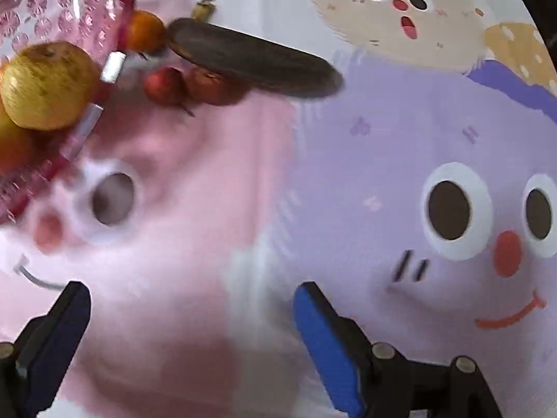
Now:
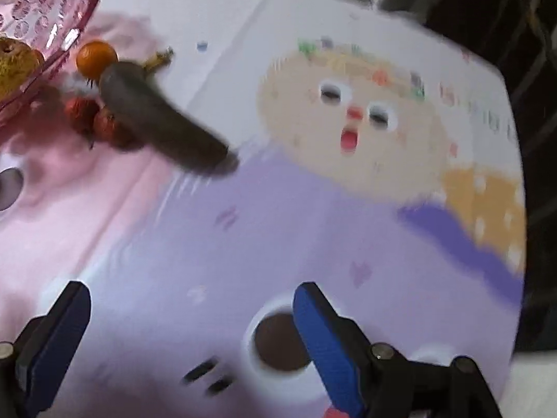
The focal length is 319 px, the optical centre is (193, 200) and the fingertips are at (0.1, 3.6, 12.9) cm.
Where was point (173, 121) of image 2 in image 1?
[283, 55]
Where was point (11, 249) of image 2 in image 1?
[160, 255]
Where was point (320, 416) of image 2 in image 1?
[492, 257]
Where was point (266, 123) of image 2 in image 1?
[341, 33]
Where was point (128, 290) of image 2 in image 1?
[311, 228]
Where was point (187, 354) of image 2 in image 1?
[384, 260]
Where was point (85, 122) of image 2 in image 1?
[176, 93]
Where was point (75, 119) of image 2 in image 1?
[165, 93]
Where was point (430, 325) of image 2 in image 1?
[529, 161]
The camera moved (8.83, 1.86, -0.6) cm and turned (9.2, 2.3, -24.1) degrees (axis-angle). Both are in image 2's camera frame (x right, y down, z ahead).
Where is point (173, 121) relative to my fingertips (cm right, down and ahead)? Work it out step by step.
Same point in image 1: (283, 55)
Lens distortion: too large to triangulate
Depth ~ 20.1 cm
Right of the camera = (x - centre x) * depth / focal length = (173 - 193) * 20.1 / 319 = -1.3 cm
Down from the camera = (y - centre y) * depth / focal length = (121 - 200) * 20.1 / 319 = -5.0 cm
From the fingertips = (right, down, depth) - fingertips = (-1.3, -5.0, 20.1) - (0.1, 3.6, 12.9) = (-1.4, -8.6, 7.2) cm
Between the fingers? no
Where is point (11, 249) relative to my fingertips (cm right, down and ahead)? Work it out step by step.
Same point in image 1: (160, 255)
Lens distortion: too large to triangulate
Depth ~ 21.4 cm
Right of the camera ~ -13.9 cm
Down from the camera ~ 3.8 cm
From the fingertips = (right, down, depth) - fingertips = (-13.9, 3.8, 21.4) - (0.1, 3.6, 12.9) = (-14.0, 0.2, 8.5) cm
Between the fingers? no
